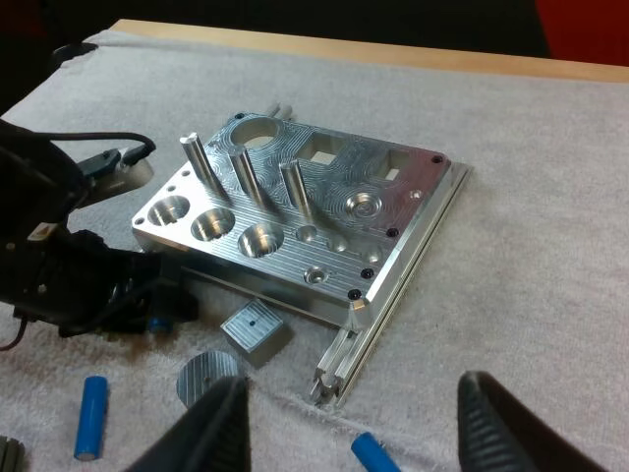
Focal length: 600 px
Estimate, in the real 3D scene, the distance from the spot at pixel (x=171, y=55) to the spot at pixel (x=262, y=101). Use centimetres. Round it. Answer: ~21 cm
How far does the spot at pixel (x=118, y=252) lie from the point of view of this shot, in centimetres? Round it. Answer: ~48 cm
Let me check the distance from the spot at pixel (x=443, y=303) to the spot at pixel (x=266, y=315). Use centimetres. Round it. Answer: ~15 cm
Under 120 cm from the camera, the spot at pixel (x=171, y=55)? Write 1 for yes and 0 for no. Answer: 1
Measure how far the spot at pixel (x=401, y=29) and the spot at pixel (x=58, y=68) are from each other. Use centimetres. Round it. Answer: ~57 cm
Of the two, the spot at pixel (x=58, y=68) and the spot at pixel (x=262, y=101), which one is farther back? Answer: the spot at pixel (x=58, y=68)
In this picture, how far from the camera is the spot at pixel (x=266, y=315), in centimetres? Round it. Answer: ~49 cm
Can you tell me whether the spot at pixel (x=443, y=303) or the spot at pixel (x=401, y=29) is closer to the camera? Answer: the spot at pixel (x=443, y=303)
